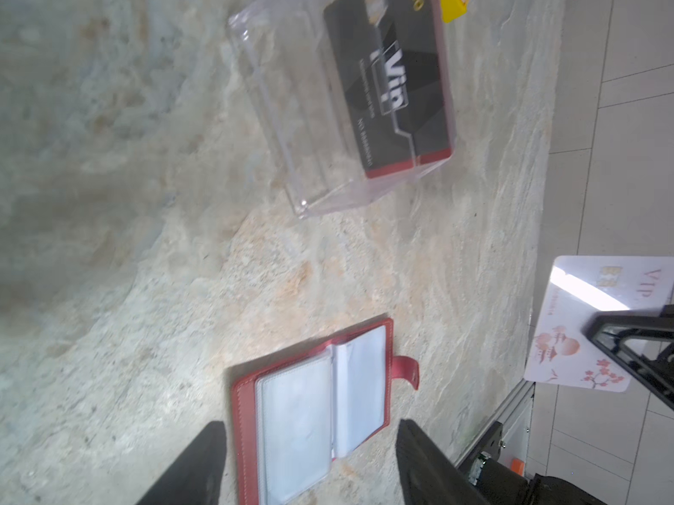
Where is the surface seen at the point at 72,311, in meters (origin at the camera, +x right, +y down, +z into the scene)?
(-0.113, 0.023, 0.111)

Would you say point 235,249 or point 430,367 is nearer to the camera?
point 235,249

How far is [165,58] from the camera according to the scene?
130mm

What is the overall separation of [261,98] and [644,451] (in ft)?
2.858

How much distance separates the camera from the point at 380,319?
263mm

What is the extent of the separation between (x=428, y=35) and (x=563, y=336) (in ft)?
0.652

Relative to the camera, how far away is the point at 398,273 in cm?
27.7

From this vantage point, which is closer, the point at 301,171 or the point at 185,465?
the point at 185,465

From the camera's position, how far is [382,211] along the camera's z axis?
0.252 metres

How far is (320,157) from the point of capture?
19.8 centimetres

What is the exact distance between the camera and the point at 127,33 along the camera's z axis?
0.119m

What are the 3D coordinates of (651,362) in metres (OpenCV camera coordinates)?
(0.197, 0.066, 0.197)

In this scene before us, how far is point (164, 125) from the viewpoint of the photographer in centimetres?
13.2

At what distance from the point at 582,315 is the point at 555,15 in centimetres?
51.8

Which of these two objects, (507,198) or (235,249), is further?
(507,198)

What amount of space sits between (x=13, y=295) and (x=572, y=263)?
290 millimetres

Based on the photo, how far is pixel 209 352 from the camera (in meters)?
0.154
